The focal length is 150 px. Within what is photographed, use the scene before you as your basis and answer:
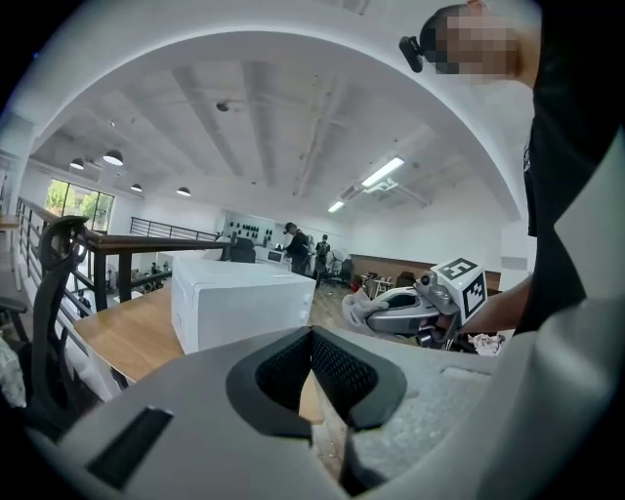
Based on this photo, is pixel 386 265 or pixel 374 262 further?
pixel 374 262

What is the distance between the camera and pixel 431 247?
2.78m

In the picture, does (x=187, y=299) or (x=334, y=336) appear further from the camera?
(x=187, y=299)

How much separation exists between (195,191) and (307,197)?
173.92 inches

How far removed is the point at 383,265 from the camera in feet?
13.72

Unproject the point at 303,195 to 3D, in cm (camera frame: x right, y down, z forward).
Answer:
(-32.9, -219.6, 554.2)

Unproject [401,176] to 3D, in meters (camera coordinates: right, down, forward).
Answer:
(2.059, -1.741, 2.872)

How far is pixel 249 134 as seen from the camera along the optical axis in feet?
9.43

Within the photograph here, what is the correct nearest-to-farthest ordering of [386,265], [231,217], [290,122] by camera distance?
1. [290,122]
2. [386,265]
3. [231,217]

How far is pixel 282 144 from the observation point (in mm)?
3144

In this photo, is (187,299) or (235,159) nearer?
(187,299)

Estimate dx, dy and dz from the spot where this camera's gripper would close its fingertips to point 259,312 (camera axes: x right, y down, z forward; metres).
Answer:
(-0.153, 0.115, 0.271)

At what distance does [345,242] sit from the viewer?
5.83m

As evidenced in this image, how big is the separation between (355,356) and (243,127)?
4.21 meters

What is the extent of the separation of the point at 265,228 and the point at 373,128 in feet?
14.73

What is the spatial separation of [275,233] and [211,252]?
234.3cm

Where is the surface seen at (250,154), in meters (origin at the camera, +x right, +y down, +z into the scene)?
(-1.811, -2.894, 3.754)

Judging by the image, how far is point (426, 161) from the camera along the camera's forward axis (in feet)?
7.10

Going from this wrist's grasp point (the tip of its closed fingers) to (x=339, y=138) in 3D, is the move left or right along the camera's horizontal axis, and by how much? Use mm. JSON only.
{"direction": "right", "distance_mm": 560}

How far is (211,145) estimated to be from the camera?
10.691ft

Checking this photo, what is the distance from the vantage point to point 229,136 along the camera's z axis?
2946 mm

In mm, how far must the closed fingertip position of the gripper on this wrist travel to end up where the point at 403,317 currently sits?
149

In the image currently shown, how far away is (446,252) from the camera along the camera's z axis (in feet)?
7.92

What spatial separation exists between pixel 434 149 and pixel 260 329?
334.7cm

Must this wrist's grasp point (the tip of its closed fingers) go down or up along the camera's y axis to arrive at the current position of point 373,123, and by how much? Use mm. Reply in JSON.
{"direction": "up", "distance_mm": 2250}

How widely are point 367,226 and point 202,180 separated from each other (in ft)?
21.64

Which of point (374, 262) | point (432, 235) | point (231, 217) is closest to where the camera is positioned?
point (432, 235)
